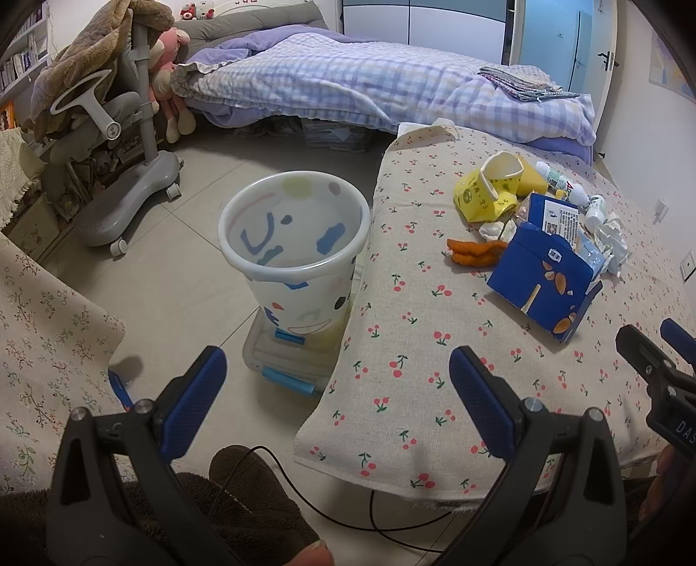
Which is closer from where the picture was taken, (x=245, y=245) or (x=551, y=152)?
(x=245, y=245)

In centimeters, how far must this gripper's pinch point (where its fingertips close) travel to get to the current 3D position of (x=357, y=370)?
7.5

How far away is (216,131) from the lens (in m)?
1.29

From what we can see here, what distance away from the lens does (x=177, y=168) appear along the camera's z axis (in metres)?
0.93

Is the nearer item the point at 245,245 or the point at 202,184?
the point at 245,245

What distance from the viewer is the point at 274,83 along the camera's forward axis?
73.4 cm

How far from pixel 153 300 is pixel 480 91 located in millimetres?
982

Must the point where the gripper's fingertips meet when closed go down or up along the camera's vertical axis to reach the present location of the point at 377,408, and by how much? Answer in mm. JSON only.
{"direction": "down", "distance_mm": 60}

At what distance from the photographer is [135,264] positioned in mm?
697

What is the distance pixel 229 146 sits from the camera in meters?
1.16

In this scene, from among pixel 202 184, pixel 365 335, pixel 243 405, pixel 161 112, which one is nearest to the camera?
pixel 365 335

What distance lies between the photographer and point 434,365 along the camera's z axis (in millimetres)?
184

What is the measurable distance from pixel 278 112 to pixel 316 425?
965 millimetres

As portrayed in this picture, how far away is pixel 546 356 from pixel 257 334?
0.40 meters

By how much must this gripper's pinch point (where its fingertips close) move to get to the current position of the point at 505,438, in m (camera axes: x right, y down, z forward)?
(0.049, 0.012, -0.075)

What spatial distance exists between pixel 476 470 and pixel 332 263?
0.23 m

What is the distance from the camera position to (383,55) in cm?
58.2

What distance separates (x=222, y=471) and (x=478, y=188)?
532mm

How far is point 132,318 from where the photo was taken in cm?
57.5

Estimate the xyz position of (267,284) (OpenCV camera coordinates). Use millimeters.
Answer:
(-80, 12, 299)

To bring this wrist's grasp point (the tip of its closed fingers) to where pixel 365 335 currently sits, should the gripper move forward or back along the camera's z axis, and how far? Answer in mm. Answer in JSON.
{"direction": "forward", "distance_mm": 81}

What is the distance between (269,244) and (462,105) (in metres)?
0.52

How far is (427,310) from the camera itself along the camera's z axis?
0.709 ft

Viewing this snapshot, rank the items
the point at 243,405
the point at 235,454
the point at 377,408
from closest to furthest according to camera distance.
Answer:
the point at 377,408, the point at 235,454, the point at 243,405

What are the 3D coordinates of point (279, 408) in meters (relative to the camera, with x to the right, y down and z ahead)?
(-0.110, 0.255, 0.456)

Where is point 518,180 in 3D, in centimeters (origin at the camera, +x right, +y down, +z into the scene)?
(23.6, -12.3, 27.7)

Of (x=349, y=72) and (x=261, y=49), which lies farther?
(x=261, y=49)
